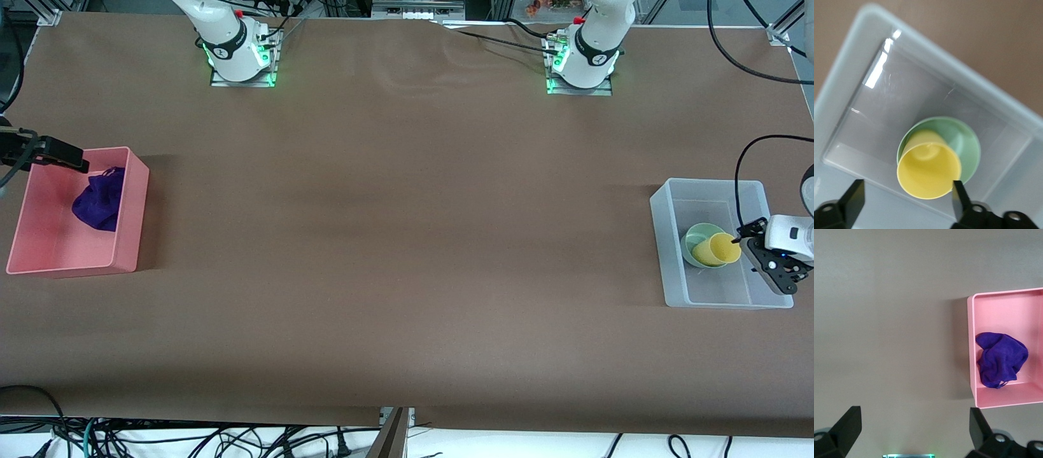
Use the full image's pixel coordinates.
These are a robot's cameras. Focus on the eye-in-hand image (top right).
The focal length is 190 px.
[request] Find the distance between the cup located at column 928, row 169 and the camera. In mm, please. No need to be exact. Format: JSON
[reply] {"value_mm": 276}
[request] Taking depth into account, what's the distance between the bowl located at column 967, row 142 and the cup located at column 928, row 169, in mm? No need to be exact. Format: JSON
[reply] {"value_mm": 75}
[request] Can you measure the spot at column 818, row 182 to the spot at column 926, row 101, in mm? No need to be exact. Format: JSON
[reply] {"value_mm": 199}
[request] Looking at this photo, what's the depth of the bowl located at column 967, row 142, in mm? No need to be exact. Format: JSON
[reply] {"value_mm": 298}
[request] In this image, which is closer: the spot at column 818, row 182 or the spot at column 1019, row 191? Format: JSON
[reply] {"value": "spot at column 818, row 182"}
